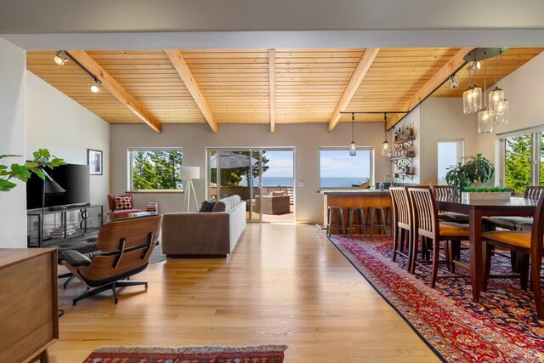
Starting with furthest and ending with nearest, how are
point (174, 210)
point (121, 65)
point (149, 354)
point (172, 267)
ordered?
point (174, 210)
point (121, 65)
point (172, 267)
point (149, 354)

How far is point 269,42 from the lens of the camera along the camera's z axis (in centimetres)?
228

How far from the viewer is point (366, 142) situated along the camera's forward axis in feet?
24.1

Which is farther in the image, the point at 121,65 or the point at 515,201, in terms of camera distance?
the point at 121,65

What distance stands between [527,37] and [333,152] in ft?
17.5

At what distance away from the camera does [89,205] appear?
5.91 m

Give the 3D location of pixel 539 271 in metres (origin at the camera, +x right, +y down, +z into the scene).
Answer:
(2.02, 0.68, 2.06)

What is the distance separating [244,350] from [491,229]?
3.68 m

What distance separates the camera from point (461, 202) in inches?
102

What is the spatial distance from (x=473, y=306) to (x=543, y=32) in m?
2.24

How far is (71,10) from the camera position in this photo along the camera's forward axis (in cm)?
208

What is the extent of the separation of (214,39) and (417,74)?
4.54 m

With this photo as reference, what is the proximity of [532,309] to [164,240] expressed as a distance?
4041 millimetres

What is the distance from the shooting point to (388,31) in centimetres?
210

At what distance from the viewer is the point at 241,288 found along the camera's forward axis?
2.76m

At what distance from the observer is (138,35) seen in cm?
212

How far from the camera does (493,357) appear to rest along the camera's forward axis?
167 centimetres

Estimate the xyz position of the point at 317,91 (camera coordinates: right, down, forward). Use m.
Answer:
(0.96, -1.89, 5.74)

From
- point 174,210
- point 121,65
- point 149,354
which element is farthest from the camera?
point 174,210

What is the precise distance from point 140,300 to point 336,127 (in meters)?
6.23

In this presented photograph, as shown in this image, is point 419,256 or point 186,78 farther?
point 186,78

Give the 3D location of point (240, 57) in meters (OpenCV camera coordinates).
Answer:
(-0.53, -2.11, 4.66)

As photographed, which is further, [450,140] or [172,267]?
[450,140]
